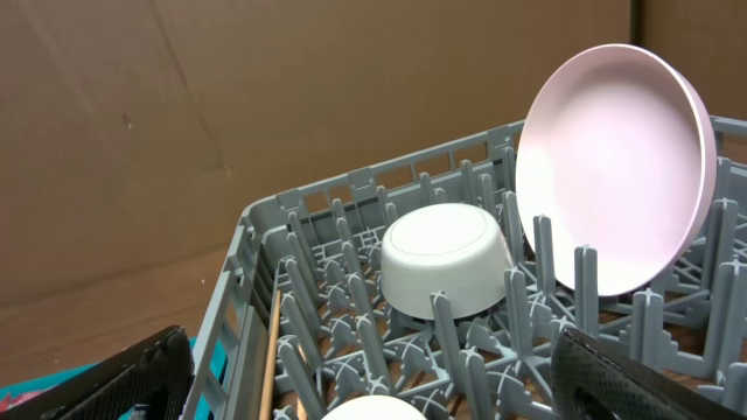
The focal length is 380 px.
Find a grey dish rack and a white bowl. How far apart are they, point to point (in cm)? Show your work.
Grey dish rack: pixel (498, 340), depth ≈ 30.1 cm
White bowl: pixel (445, 249), depth ≈ 28.5 cm
Gap across the image ≈ 8.8 cm
Depth gap = 30.1 − 28.5 = 1.6 cm
Straight-line distance = √(gap across the image² + depth gap²) = √(8.8² + 1.6²) = 8.9 cm
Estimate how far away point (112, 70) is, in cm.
50.7
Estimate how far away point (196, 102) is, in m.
0.535
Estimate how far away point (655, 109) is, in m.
0.251
